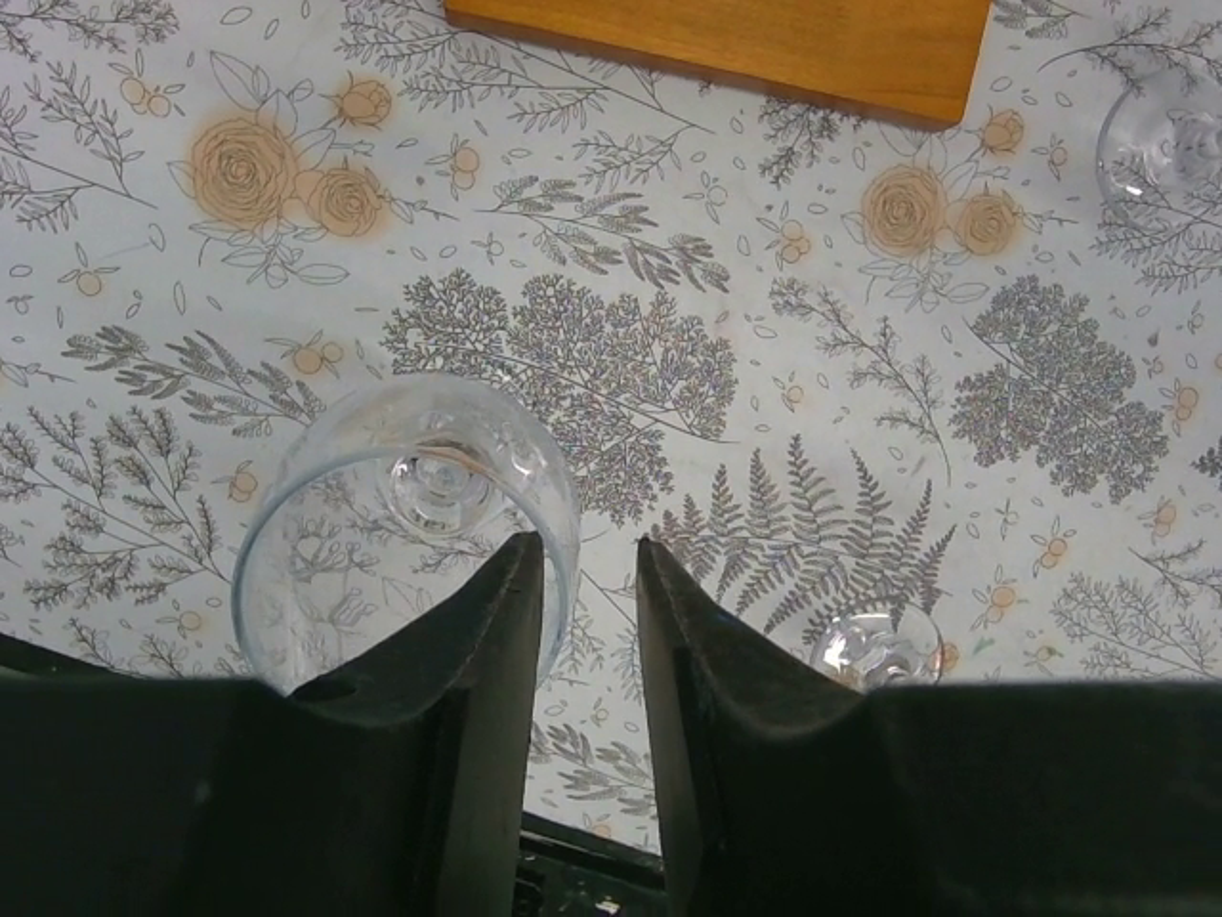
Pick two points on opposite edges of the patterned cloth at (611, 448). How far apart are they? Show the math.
Actual size ≈ 36.1 cm
Endpoints: (611, 65), (611, 835)
Size in pixels = 835 - 65 = 770 px
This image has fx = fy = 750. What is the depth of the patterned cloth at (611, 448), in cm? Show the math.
Depth = focal length · actual size / size in pixels = 750 · 36.1 / 770 = 35.2 cm
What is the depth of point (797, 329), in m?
0.337
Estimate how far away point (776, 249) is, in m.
0.329
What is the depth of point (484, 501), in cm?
32.5
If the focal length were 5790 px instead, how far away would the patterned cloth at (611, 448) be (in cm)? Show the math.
Depth = focal length · actual size / size in pixels = 5790 · 36.1 / 770 = 271.5 cm
